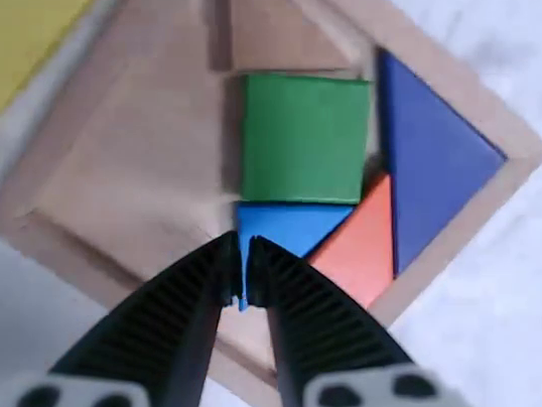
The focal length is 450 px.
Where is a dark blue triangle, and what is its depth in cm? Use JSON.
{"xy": [430, 156], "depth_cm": 13.1}
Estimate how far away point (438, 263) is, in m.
0.139
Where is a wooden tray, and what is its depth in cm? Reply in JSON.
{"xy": [133, 187], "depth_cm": 13.9}
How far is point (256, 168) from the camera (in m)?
0.131
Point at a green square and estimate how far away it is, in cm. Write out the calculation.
Pixel: (304, 135)
Opposite edges: (304, 201), (307, 76)
Span in pixels = √((307 − 304)² + (201 − 76)²) = 125 px
Physical span ≈ 3.6 cm
Depth = focal length × physical span ÷ span in pixels = 450 × 3.6 ÷ 125 = 13.0 cm
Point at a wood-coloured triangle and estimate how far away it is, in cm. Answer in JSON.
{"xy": [273, 26], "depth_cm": 12.8}
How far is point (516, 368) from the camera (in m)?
0.159
